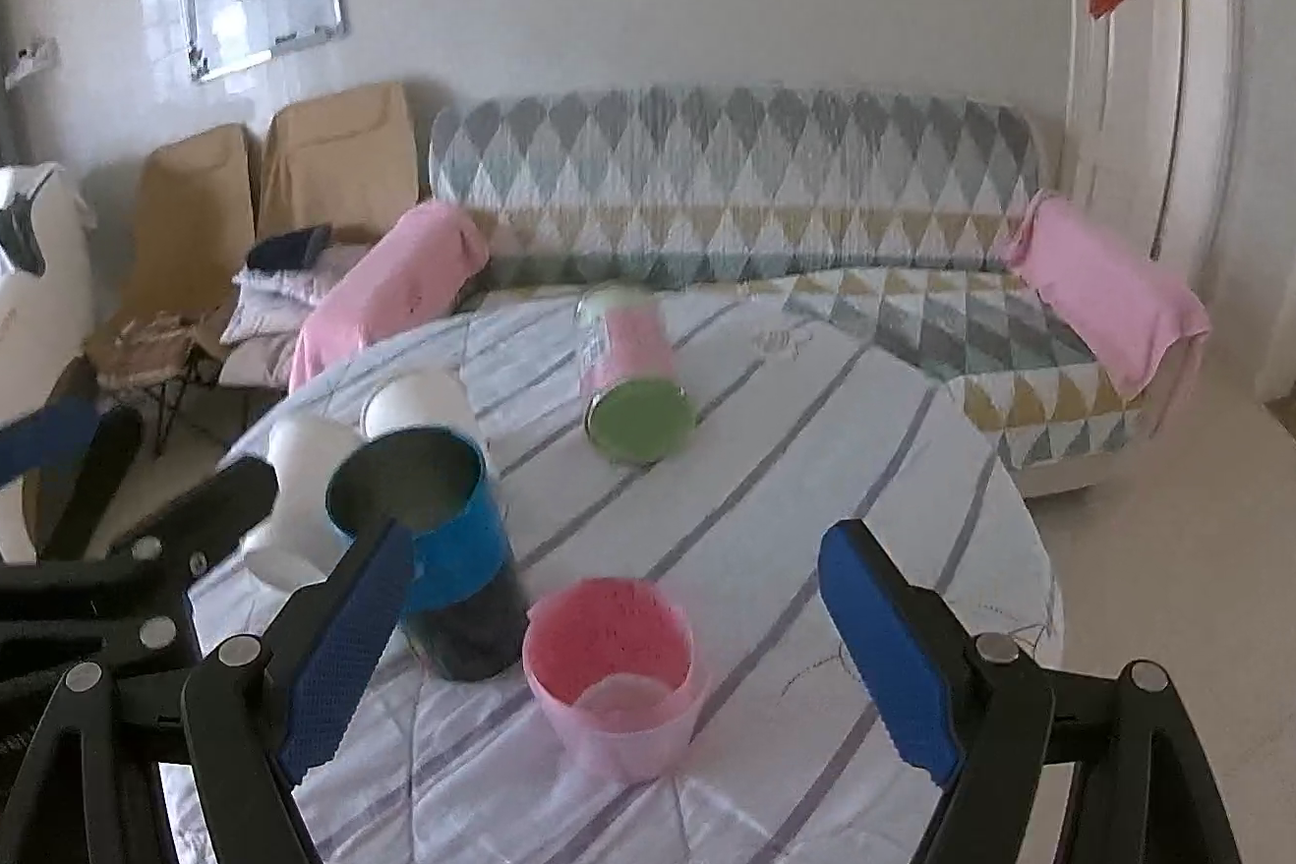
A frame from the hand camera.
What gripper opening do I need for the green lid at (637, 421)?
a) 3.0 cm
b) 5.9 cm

b

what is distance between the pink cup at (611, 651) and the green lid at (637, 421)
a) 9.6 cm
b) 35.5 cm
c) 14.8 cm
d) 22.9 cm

c

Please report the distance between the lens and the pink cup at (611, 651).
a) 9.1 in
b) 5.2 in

a

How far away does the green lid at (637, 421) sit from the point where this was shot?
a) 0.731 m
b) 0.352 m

b

